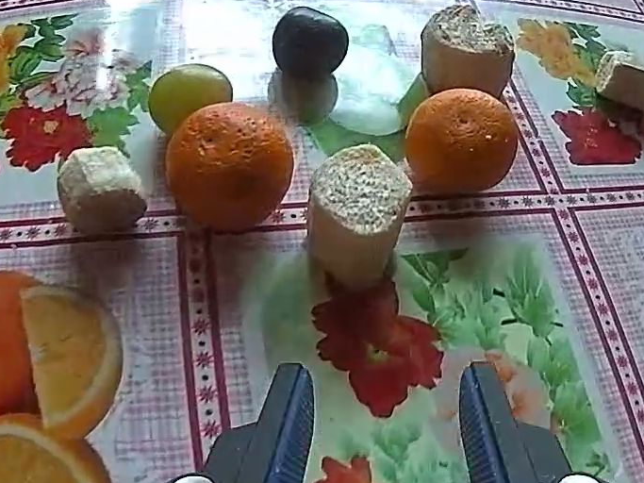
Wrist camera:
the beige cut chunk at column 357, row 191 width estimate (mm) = 24
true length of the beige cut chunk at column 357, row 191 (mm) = 38
